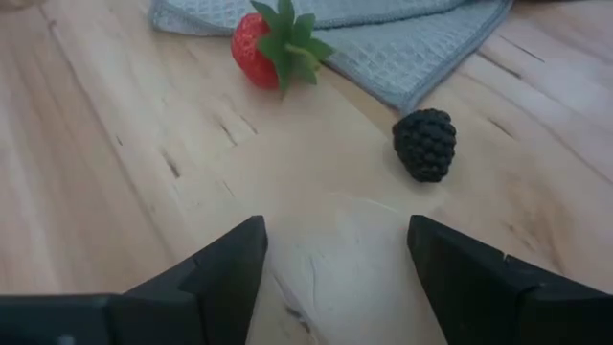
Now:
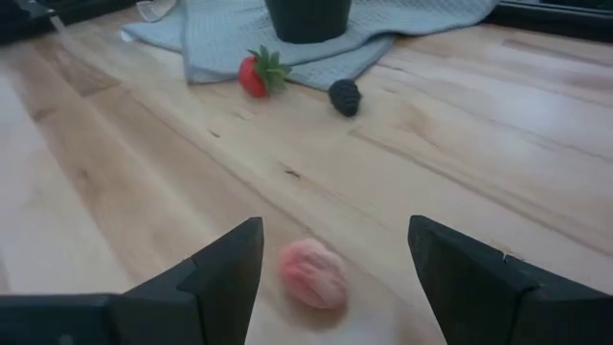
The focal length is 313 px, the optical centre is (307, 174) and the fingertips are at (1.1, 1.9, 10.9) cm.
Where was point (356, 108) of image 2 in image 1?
[443, 175]
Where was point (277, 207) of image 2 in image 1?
out of view
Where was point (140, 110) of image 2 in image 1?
[60, 71]
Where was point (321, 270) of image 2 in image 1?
out of view
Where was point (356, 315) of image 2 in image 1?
out of view
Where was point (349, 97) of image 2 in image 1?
[433, 153]
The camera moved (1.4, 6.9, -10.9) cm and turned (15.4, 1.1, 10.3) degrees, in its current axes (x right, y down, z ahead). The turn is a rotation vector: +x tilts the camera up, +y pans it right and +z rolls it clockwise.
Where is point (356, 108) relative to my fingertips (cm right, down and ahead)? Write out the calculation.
In image 1: (443, 175)
Lens distortion: small
Corrected for the turn = (443, 175) rotated by (-15.4, -1.1, -10.3) degrees = (445, 236)
Shift in y = 236 − 108 = 128 px
Pixels from centre = 236 − 174 = 62 px
Depth = (focal length × move down − pixels from centre × move ahead) / shift = (313 × 6.9 − 62 × (-10.9)) / 128 = (2159.7 − (-675.8)) / 128 = 2835.5 / 128 = 22.2 cm
Right of the camera = (x − centre x) × depth / focal length = (356 − 307) × 22.2 / 313 = 3.5 cm
Down from the camera = (y − centre y) × depth / focal length = (108 − 174) × 22.2 / 313 = -4.7 cm
Offset = (right, down, depth) − fingertips = (3.5, -4.7, 22.2) − (1.1, 1.9, 10.9) = (2.4, -6.6, 11.3) cm
Between the fingers? no
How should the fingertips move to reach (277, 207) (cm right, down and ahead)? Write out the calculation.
In image 1: out of view, so can't triangulate
Estimated depth ≈ 17.4 cm
Right of the camera = (x − centre x) × depth / focal length = (277 − 307) × 17.4 / 313 = -1.7 cm
Down from the camera = (y − centre y) × depth / focal length = (207 − 174) × 17.4 / 313 = 1.8 cm
Offset = (right, down, depth) − fingertips = (-1.7, 1.8, 17.4) − (1.1, 1.9, 10.9) = (-2.8, -0.1, 6.5) cm
Between the fingers? no
